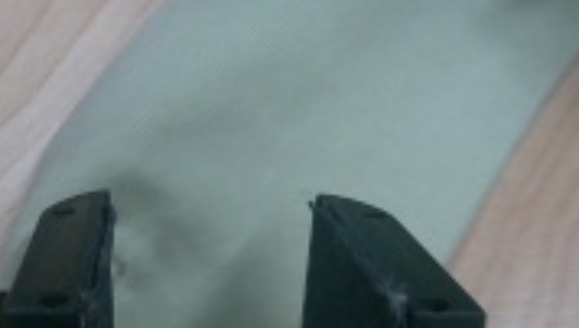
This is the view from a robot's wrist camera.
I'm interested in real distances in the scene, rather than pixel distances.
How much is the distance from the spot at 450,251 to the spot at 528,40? The spot at 528,40 lies at a distance from the spot at 450,251 of about 5.4 cm.
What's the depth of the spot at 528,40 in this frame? The distance between the camera and the spot at 528,40 comes out to 16.1 cm.
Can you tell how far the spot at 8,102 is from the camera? The scene depth at the spot at 8,102 is 13.1 cm.
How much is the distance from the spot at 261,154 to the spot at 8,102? The spot at 261,154 and the spot at 8,102 sit about 5.1 cm from each other.
